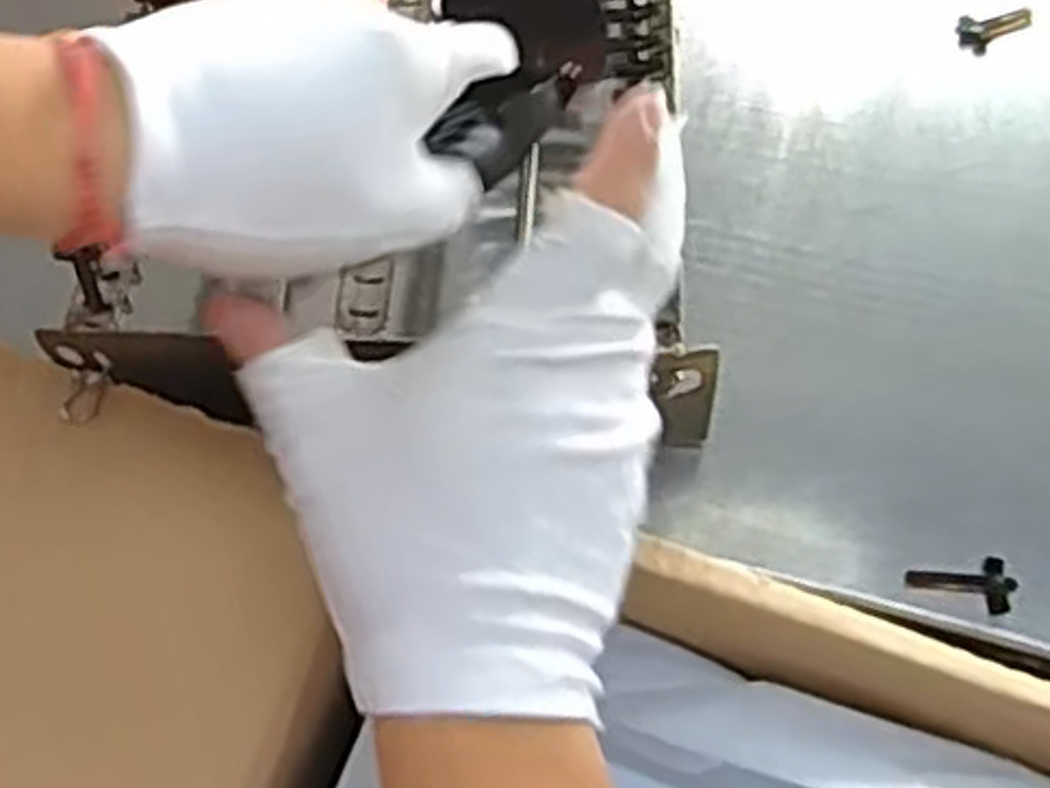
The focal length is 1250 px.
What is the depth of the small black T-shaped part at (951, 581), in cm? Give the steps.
Opposite edges: (904, 573), (1011, 608)
Real span ≈ 3.4 cm
Span in the image = √((1011 - 904)² + (608 - 573)²) = 113 px
Distance = focal length · real span / span in the image = 1250 · 3.4 / 113 = 37.6 cm
